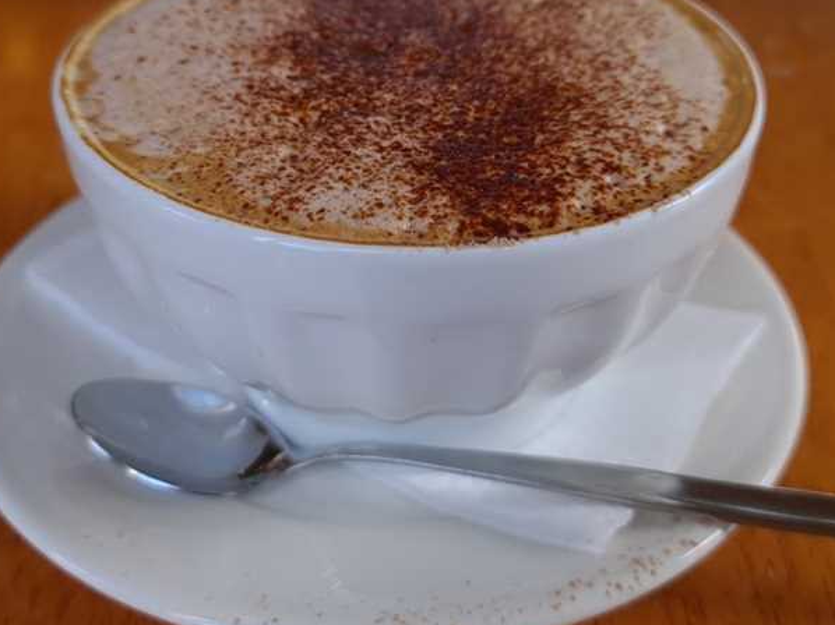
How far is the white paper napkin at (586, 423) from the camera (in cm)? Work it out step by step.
Opposite edges: (412, 501), (763, 320)
Physical size ~ 7.0 cm
Apparent size = sqrt((763 - 412)**2 + (501 - 320)**2) = 395 px
Focal length ~ 1000 px
Distance from the camera = focal length * physical size / apparent size = 1000 * 7.0 / 395 = 17.7 cm
